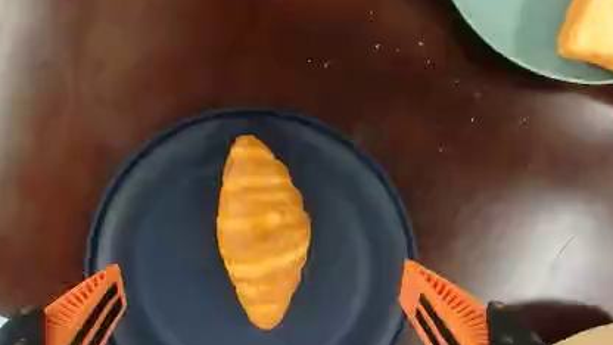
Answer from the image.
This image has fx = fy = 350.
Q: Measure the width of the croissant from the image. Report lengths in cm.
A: About 6.6 cm, judging by the image.
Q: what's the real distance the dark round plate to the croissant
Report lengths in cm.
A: About 13.7 cm, straight-line.
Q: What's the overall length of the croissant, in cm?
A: 13.5 cm.
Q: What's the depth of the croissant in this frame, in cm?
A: Close to 23.4 cm.
